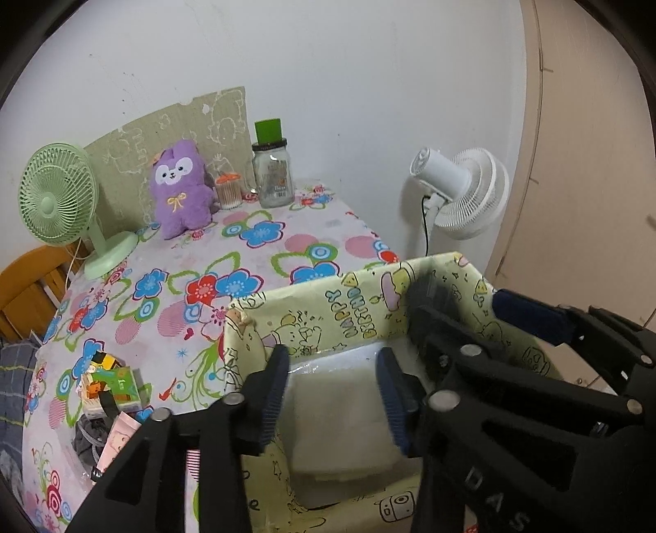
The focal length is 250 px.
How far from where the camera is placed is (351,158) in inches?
24.94

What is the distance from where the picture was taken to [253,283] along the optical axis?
330mm

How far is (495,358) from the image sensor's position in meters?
0.068

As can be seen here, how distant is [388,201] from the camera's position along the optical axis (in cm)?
76.3

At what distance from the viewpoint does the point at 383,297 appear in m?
0.198

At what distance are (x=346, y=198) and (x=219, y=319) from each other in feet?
1.808

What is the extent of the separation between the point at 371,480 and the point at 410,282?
15.6 centimetres

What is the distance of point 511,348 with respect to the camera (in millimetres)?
143

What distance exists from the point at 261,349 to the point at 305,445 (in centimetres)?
8.2

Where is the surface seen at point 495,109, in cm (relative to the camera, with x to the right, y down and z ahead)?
(62.4, -67.2, 62.6)

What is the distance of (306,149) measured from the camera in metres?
0.578

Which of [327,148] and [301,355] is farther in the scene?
[327,148]

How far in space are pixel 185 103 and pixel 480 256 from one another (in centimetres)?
135.3

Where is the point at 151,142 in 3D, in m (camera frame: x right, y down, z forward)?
(-0.425, -0.340, 0.411)

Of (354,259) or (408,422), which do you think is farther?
(354,259)

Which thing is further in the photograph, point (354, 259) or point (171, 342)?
point (354, 259)

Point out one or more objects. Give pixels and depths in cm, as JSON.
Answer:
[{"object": "floral table", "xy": [263, 246], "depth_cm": 39.7}]

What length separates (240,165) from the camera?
1.786ft
